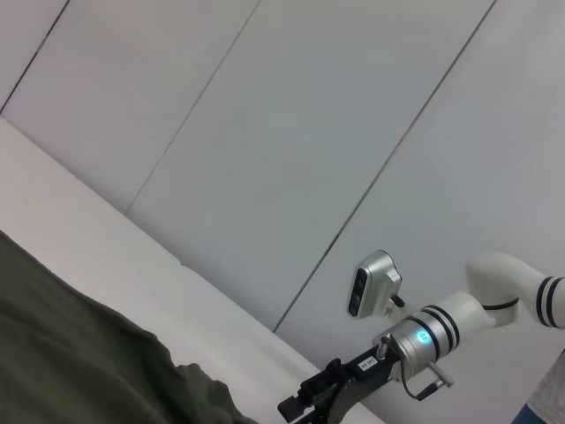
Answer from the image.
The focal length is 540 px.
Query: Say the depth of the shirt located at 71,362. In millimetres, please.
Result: 427 millimetres
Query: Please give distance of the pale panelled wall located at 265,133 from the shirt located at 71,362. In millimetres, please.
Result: 619 millimetres
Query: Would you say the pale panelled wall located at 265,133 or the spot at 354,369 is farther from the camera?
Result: the pale panelled wall located at 265,133
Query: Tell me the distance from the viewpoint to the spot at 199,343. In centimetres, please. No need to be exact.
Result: 66 centimetres
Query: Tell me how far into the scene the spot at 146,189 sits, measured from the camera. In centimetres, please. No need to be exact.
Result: 103 centimetres
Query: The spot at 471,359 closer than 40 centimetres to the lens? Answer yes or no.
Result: no
